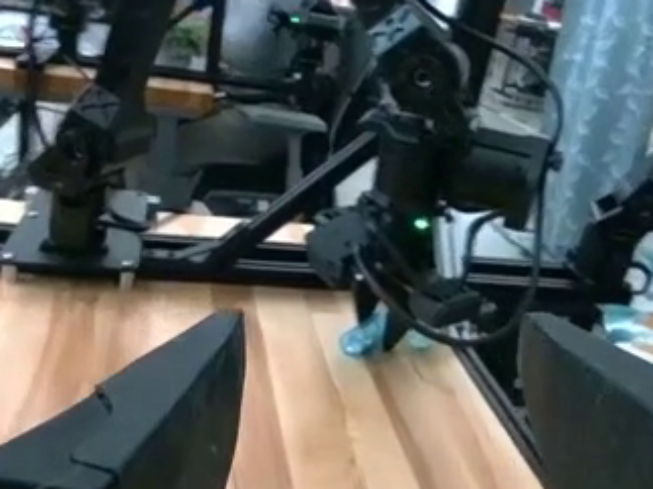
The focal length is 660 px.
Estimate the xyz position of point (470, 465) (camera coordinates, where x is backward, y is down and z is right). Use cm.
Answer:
(-49.0, 16.5, 10.7)

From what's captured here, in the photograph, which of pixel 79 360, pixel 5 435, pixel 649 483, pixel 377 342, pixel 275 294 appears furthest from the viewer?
pixel 275 294

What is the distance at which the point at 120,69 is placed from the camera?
0.58 metres

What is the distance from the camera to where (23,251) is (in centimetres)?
63.8

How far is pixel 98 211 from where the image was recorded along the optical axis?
65.6 cm

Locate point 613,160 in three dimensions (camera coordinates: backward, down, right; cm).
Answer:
(-258.6, -33.6, 114.8)

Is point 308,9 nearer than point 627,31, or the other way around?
point 308,9

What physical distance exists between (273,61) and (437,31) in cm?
121.6

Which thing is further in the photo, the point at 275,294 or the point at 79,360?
the point at 275,294

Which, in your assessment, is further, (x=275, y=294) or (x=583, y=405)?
(x=275, y=294)

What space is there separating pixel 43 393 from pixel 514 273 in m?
0.54

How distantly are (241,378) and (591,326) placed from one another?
781 mm

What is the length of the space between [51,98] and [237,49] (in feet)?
1.51

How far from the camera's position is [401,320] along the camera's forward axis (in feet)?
1.87

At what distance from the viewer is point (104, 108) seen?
1.957ft

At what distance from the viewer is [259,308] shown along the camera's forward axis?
660 millimetres

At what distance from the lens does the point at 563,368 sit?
9.0cm

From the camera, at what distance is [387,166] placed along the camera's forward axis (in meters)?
0.55

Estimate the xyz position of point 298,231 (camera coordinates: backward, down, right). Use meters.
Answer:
(-0.811, -0.017, -0.035)

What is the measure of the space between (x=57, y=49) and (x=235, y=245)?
1171 millimetres

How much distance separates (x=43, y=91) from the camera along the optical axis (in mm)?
1551

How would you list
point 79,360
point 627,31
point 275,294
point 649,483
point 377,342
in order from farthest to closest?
point 627,31
point 275,294
point 377,342
point 79,360
point 649,483
